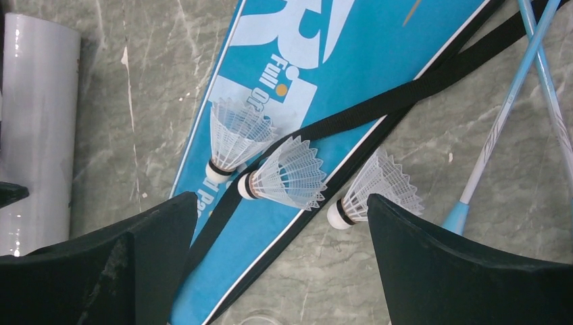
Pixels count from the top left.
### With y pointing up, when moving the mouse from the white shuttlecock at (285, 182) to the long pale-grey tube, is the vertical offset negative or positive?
positive

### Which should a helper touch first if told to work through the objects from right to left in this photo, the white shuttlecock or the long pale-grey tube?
the white shuttlecock

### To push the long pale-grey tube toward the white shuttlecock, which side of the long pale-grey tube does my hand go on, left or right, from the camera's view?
left

